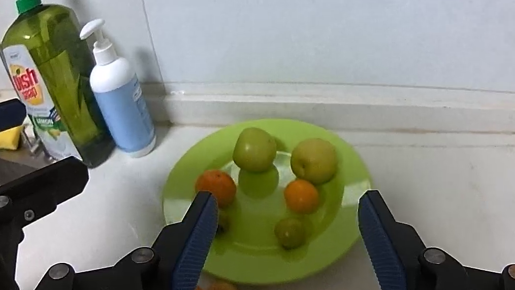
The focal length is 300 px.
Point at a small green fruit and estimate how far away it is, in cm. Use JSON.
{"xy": [290, 232], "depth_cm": 25.5}
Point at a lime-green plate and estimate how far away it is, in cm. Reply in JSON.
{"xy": [264, 268], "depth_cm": 23.8}
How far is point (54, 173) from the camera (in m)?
0.098
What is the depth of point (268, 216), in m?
0.295
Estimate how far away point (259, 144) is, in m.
0.325
